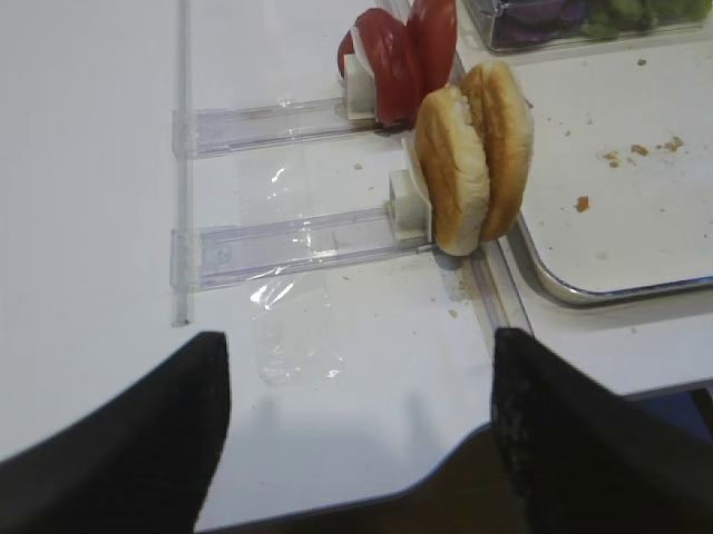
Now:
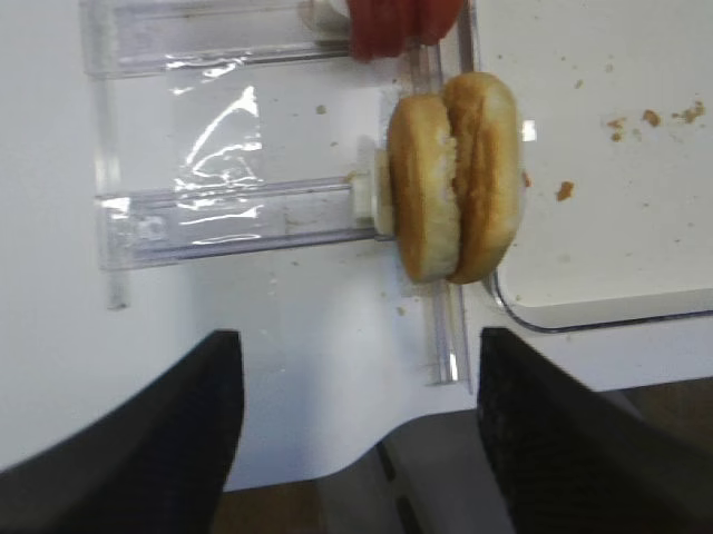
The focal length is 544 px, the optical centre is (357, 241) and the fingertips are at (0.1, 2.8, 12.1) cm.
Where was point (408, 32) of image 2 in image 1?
[420, 90]
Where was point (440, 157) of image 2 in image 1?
[456, 103]
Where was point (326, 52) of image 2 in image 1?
[359, 132]
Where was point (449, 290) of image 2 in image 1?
[498, 292]
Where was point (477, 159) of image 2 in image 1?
[486, 103]
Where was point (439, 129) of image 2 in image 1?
[452, 91]
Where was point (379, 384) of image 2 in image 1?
[441, 386]
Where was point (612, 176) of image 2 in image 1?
[621, 191]
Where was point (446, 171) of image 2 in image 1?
[463, 112]
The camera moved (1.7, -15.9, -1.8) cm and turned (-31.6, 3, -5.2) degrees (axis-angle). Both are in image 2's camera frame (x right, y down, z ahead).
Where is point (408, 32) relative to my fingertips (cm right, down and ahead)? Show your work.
Match in image 1: (420, 90)
Lens distortion: small
Corrected for the turn = (420, 90) rotated by (31.6, -3, 5.2) degrees = (447, -332)
Disparity in y = -332 - 32 = -364 px
Pixels from centre = -332 - 241 = -573 px
Depth = (focal length * move down - pixels from centre * move ahead) / disparity = (544 * (-15.9) - (-573) * (-1.8)) / (-364) = (-8649.6 - 1031.4) / (-364) = -9681 / (-364) = 26.6 cm
Right of the camera = (x - centre x) * depth / focal length = (408 - 357) * 26.6 / 544 = 2.5 cm
Down from the camera = (y - centre y) * depth / focal length = (32 - 241) * 26.6 / 544 = -10.2 cm
Offset = (right, down, depth) - fingertips = (2.5, -10.2, 26.6) - (0.1, 2.8, 12.1) = (2.4, -13.0, 14.5) cm
Is that point where the fingertips would close? no
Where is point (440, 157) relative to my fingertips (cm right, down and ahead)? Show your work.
Match in image 1: (456, 103)
Lens distortion: small
Corrected for the turn = (456, 103) rotated by (31.6, -3, 5.2) degrees = (492, -300)
Disparity in y = -300 - 157 = -457 px
Pixels from centre = -300 - 241 = -541 px
Depth = (focal length * move down - pixels from centre * move ahead) / disparity = (544 * (-15.9) - (-541) * (-1.8)) / (-457) = (-8649.6 - 973.8) / (-457) = -9623.4 / (-457) = 21.1 cm
Right of the camera = (x - centre x) * depth / focal length = (440 - 357) * 21.1 / 544 = 3.2 cm
Down from the camera = (y - centre y) * depth / focal length = (157 - 241) * 21.1 / 544 = -3.3 cm
Offset = (right, down, depth) - fingertips = (3.2, -3.3, 21.1) - (0.1, 2.8, 12.1) = (3.1, -6.1, 9.0) cm
Is that point where the fingertips would close? no
